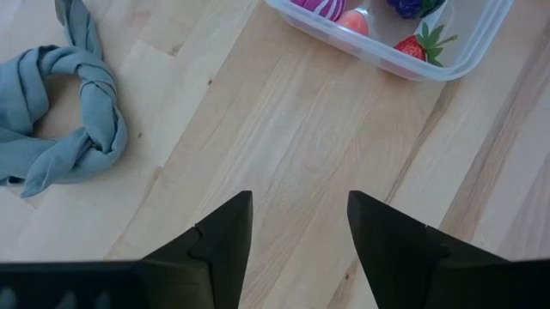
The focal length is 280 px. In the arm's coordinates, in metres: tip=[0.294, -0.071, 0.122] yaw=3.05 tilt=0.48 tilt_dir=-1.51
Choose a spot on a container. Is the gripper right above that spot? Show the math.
Container: pixel (391, 39)
Where the gripper would land: (301, 198)
Offset right in the image ≈ 0.081 m
Offset up in the image ≈ 0.140 m
Image right, in the arm's axes = (cos(yaw), sin(yaw)) = (cos(3.05), sin(3.05)) = (-0.996, 0.091)
Image up, in the arm's axes = (-sin(yaw), cos(yaw)) = (-0.091, -0.996)
Move = offset right × image right + offset up × image up = 0.081 × (-0.996, 0.091) + 0.140 × (-0.091, -0.996) = (-0.093, -0.132) m
Target = tip + move = (0.294, -0.071) + (-0.093, -0.132) = (0.201, -0.203) m
Length of the move = √((-0.093)² + (-0.132)²) = 0.161 m
Lined up (within 0.02 m)? 0.161 ≥ 0.02, so no
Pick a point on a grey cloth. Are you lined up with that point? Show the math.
Grey cloth: pixel (59, 129)
Where the gripper would land: (301, 198)
Offset right in the image ≈ -0.238 m
Offset up in the image ≈ 0.067 m
Image right, in the arm's axes = (cos(yaw), sin(yaw)) = (cos(3.05), sin(3.05)) = (-0.996, 0.091)
Image up, in the arm's axes = (-sin(yaw), cos(yaw)) = (-0.091, -0.996)
Move = offset right × image right + offset up × image up = -0.238 × (-0.996, 0.091) + 0.067 × (-0.091, -0.996) = (0.231, -0.088) m
Target = tip + move = (0.294, -0.071) + (0.231, -0.088) = (0.525, -0.159) m
Length of the move = √(0.231² + (-0.088)²) = 0.247 m
Lined up (within 0.02 m)? 0.247 ≥ 0.02, so no
